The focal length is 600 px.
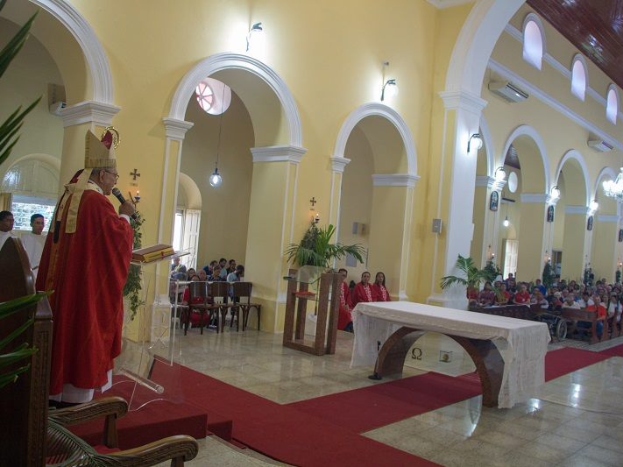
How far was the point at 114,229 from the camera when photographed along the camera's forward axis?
159 inches

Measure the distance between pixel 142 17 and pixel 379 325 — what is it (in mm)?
5071

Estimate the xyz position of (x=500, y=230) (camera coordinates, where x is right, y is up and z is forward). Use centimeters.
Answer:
(860, 12, 2710)

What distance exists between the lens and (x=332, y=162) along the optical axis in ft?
35.2

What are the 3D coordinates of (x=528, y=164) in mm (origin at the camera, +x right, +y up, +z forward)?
(6436, 2051, 17651)

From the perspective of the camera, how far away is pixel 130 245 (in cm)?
411

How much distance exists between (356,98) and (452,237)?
11.8 ft

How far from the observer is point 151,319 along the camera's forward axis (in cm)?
463

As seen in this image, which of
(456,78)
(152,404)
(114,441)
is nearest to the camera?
(114,441)

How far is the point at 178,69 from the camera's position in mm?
8355

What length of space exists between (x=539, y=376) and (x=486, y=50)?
808cm

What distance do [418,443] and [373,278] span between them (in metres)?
8.44

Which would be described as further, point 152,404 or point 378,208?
point 378,208

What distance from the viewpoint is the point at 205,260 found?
16196 millimetres

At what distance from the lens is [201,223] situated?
52.3ft

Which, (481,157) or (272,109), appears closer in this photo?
(272,109)

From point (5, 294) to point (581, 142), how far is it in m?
21.1

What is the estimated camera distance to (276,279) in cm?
991

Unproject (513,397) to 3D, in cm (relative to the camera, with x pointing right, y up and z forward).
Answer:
(213, -173, 629)

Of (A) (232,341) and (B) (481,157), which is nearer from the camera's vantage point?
(A) (232,341)

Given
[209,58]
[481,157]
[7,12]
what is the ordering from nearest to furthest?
[7,12]
[209,58]
[481,157]

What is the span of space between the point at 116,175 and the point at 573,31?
17.5 metres

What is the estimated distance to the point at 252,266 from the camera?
33.7 ft
